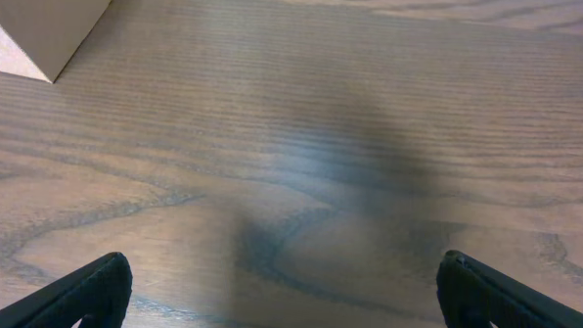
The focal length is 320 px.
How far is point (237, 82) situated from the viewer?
0.23 m

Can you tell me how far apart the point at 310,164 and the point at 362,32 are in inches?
5.08

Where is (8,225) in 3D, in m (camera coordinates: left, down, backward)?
(0.160, 0.035, -0.173)

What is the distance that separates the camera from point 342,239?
0.602 ft

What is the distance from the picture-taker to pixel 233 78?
229mm

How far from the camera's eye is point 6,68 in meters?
0.21

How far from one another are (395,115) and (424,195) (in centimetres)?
6.0

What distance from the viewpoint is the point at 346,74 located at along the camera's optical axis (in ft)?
0.78

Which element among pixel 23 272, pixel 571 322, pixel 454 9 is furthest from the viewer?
pixel 454 9

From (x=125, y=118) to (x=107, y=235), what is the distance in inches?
3.09

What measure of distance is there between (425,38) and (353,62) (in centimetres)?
6.8

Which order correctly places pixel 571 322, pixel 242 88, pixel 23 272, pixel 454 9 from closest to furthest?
1. pixel 571 322
2. pixel 23 272
3. pixel 242 88
4. pixel 454 9

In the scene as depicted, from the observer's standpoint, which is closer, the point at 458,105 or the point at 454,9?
the point at 458,105

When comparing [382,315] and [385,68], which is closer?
[382,315]

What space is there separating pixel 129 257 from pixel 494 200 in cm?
21.9

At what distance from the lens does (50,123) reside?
0.20 metres

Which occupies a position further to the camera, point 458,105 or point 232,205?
point 458,105

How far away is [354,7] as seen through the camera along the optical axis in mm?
273

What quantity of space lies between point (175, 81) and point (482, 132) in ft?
0.72

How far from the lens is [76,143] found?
19.8 cm

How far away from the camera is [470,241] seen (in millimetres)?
188

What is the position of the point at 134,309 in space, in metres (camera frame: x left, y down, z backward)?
(0.081, 0.075, -0.160)

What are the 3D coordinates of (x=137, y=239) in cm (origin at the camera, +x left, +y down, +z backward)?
(8.6, 4.2, -17.5)
